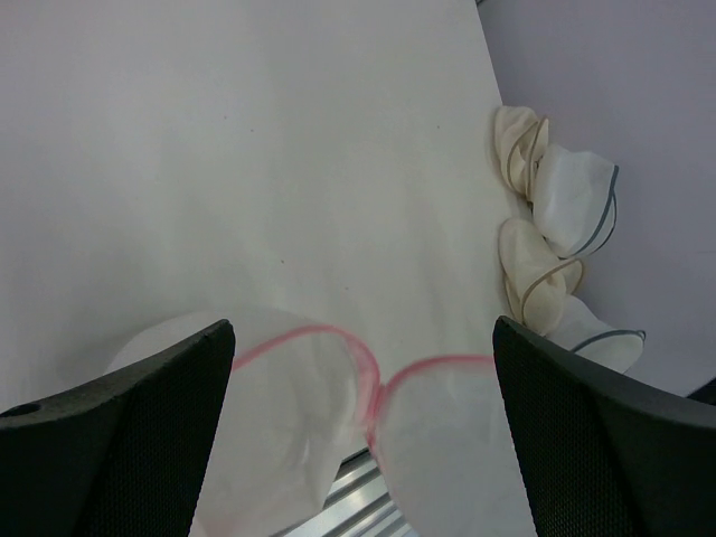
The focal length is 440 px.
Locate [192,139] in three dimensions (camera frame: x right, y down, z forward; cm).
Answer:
(-15.6, -12.0, 39.9)

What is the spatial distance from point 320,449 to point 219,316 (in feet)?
0.535

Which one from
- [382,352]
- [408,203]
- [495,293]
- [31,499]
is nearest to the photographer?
[31,499]

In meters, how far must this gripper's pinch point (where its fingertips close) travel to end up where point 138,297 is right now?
0.262

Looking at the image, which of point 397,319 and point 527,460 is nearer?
point 527,460

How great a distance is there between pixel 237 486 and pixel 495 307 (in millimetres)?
453

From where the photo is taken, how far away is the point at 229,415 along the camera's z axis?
0.373 meters

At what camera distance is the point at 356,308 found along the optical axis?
49.0 centimetres

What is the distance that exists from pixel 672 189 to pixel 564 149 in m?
0.180

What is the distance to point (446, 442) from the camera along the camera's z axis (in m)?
0.538

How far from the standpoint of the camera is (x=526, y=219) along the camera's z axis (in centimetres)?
77.2

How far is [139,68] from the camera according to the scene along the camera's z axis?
37.8 centimetres

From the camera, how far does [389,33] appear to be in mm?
634

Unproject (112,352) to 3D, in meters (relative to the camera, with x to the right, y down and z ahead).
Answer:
(-0.187, 0.061, 0.324)

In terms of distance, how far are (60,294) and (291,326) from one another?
0.192m

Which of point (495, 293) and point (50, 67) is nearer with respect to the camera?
point (50, 67)

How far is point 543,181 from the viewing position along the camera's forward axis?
28.69 inches

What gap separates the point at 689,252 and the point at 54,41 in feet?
2.813

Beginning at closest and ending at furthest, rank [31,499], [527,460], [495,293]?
[31,499] → [527,460] → [495,293]

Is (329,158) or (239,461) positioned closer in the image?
(239,461)

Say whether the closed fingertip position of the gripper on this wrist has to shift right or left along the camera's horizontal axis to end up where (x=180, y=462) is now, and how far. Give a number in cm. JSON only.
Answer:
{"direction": "left", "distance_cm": 4.3}

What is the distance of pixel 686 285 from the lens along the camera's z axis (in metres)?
0.707

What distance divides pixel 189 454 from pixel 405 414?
42.1 centimetres

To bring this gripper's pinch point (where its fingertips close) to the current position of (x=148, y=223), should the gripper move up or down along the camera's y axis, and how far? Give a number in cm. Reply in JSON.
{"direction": "up", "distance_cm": 5.8}

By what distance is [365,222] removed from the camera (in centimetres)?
52.4

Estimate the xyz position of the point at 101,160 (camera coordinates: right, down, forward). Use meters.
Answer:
(-0.208, -0.087, 0.344)

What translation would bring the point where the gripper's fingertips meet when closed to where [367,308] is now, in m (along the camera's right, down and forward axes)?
(0.005, 0.024, 0.351)
